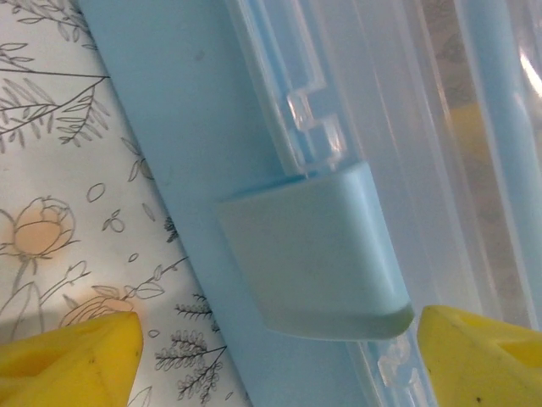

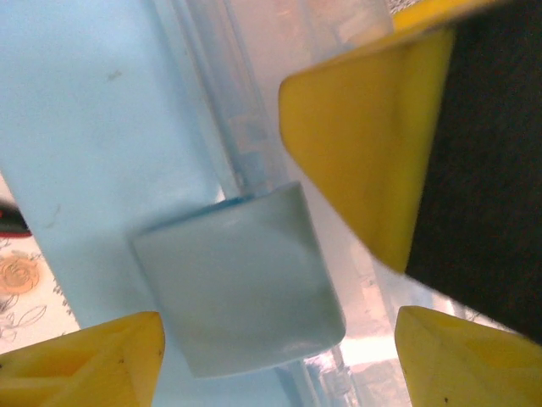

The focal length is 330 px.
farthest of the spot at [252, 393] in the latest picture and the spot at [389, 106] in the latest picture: The spot at [252, 393] in the latest picture
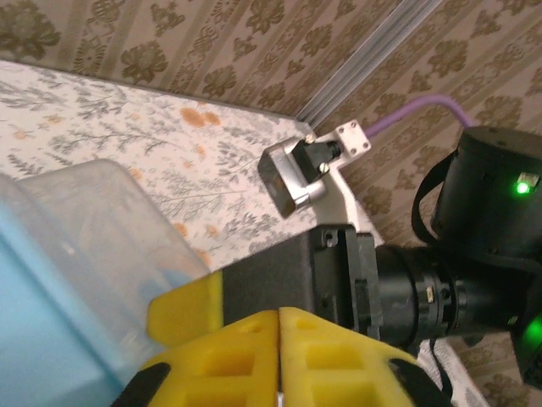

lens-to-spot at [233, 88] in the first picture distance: 11 centimetres
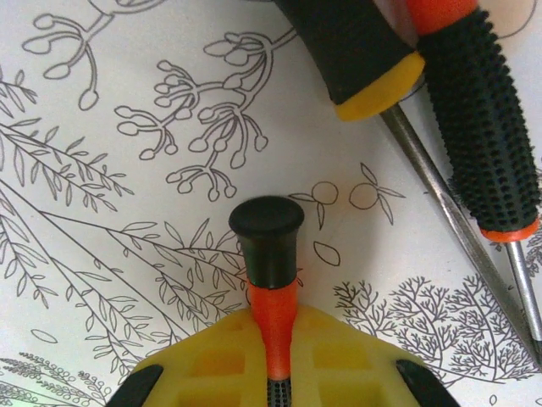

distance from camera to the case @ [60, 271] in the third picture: 12 centimetres
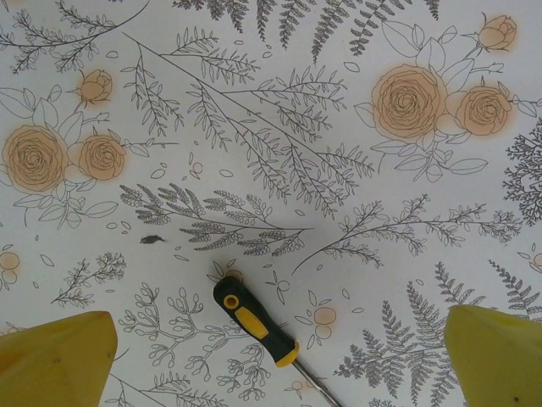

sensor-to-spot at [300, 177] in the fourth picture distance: 8 centimetres
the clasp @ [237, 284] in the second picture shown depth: 9 centimetres
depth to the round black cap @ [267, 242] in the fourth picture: 7 centimetres
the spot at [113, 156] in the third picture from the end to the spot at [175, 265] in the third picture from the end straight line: 26 centimetres
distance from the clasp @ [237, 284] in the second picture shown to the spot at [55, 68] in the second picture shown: 8 centimetres
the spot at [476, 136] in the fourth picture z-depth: 6 centimetres
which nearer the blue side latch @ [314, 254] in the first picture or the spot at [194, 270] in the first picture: The blue side latch @ [314, 254] in the first picture
